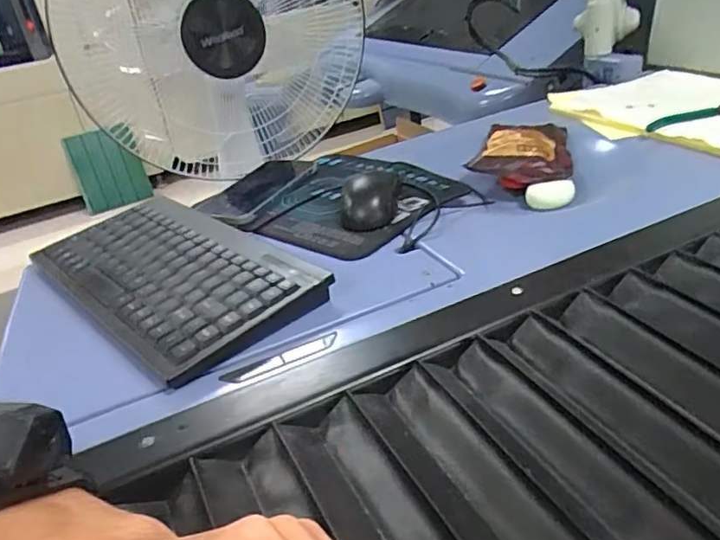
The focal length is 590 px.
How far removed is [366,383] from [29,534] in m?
0.201

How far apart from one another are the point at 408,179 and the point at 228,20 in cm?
45.3

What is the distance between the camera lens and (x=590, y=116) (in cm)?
74.5

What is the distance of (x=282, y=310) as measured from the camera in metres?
0.433

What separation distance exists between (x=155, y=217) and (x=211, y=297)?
0.182m

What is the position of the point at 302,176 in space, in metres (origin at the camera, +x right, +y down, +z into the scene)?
(-0.067, -0.109, 0.688)

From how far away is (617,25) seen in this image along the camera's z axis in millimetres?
913

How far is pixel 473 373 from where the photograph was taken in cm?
39.1

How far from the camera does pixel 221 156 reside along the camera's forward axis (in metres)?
1.069

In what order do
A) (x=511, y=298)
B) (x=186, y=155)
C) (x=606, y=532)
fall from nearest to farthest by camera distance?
(x=606, y=532), (x=511, y=298), (x=186, y=155)

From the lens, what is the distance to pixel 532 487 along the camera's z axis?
0.300 m

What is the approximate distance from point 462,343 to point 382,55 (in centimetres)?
162.0

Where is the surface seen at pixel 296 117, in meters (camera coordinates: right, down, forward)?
(-0.113, -0.272, 1.049)

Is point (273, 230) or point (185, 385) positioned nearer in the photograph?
point (185, 385)

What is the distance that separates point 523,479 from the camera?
304 mm

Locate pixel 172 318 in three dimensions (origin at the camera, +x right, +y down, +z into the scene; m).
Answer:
(-0.137, 0.036, 0.431)

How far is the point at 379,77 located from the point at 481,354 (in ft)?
5.325

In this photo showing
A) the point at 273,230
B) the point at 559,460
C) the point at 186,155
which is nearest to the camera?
the point at 559,460

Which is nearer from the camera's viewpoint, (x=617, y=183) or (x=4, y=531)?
(x=4, y=531)

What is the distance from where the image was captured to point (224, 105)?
44.70 inches

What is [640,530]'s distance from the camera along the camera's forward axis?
288 mm

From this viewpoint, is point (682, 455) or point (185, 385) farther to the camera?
point (185, 385)

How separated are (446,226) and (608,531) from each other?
1.044 feet
